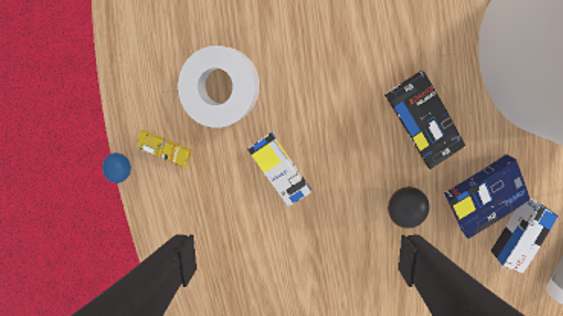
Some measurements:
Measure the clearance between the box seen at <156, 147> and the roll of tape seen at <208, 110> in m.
0.03 metres

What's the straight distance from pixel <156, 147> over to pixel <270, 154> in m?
0.11 metres

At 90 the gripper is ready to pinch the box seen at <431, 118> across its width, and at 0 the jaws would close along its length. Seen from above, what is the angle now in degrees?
56 deg

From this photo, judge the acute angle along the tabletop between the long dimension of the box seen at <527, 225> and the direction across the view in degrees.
66 deg

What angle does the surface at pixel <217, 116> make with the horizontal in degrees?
0 deg

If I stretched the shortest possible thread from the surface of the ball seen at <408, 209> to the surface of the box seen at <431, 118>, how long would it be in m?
0.02 metres

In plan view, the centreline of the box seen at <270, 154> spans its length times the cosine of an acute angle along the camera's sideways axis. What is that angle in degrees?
55 deg

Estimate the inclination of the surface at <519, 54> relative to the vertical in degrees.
1 deg

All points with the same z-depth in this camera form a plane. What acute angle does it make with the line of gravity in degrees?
73 deg

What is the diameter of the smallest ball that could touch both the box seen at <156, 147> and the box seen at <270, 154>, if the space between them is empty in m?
0.06 metres

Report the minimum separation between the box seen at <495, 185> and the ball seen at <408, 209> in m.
0.02 metres

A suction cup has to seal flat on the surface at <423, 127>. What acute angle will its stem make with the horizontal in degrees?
90 deg

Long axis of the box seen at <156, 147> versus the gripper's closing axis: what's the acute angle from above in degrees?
19 deg

